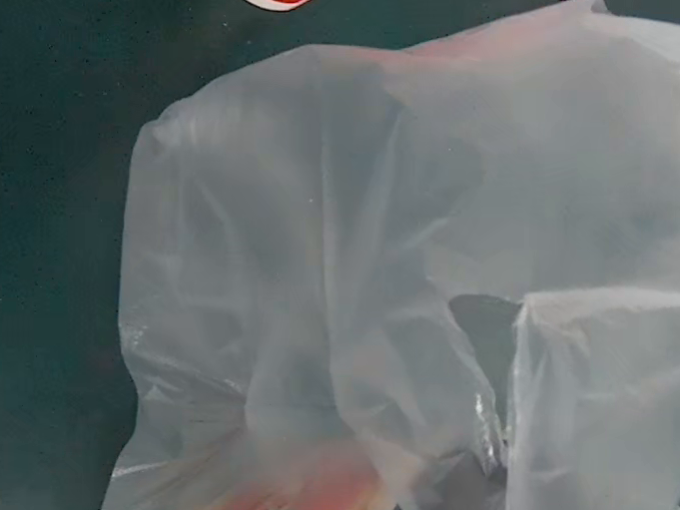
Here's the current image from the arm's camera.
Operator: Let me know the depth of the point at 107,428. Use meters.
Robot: I'd say 0.284 meters.
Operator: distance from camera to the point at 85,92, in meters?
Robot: That's 0.300 meters.
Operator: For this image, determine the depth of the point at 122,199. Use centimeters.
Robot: I'd estimate 30.0 centimeters.
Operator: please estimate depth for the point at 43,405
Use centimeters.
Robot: Depth: 27.6 centimeters.
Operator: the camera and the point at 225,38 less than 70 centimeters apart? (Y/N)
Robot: Y.
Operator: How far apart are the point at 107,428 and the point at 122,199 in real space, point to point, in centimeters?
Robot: The distance is about 8.3 centimeters.
